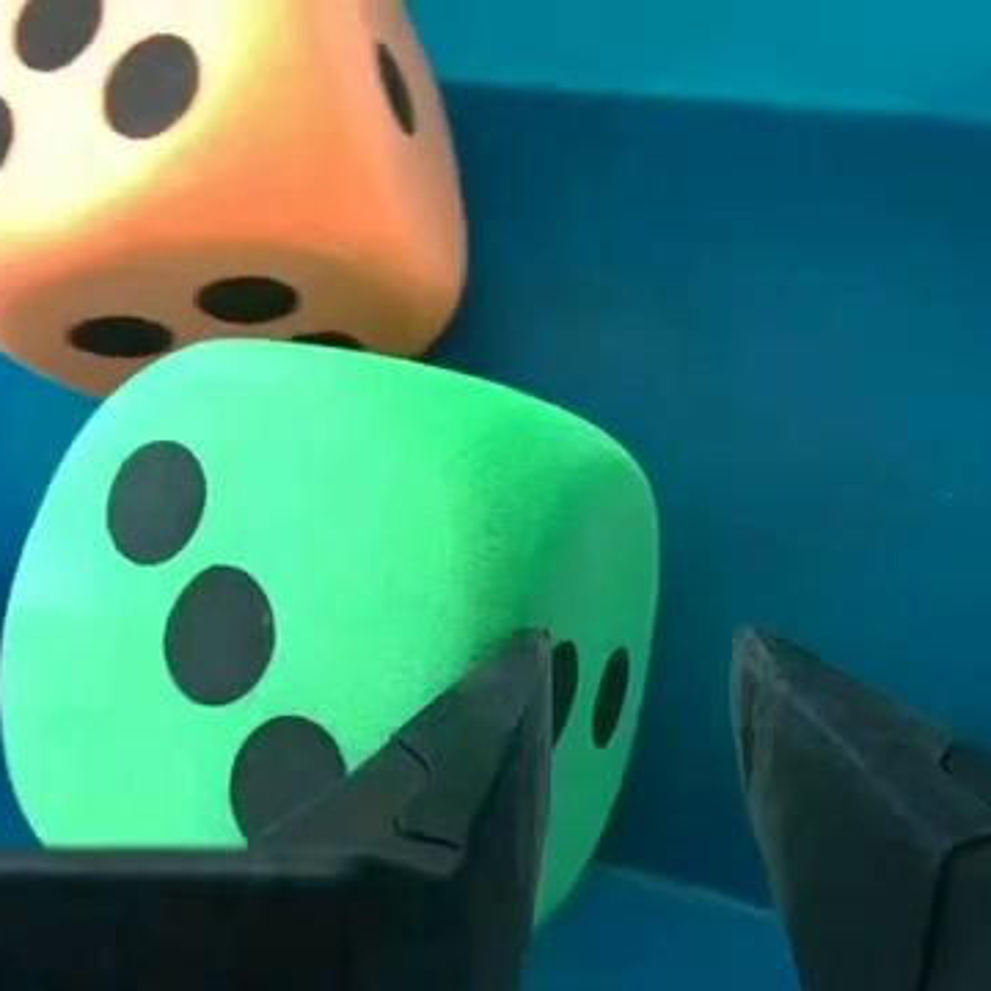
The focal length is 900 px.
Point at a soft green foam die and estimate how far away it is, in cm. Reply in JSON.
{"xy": [326, 510], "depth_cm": 11.2}
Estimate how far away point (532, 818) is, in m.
0.086
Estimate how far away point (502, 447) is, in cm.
11.3
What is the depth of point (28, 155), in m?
0.132
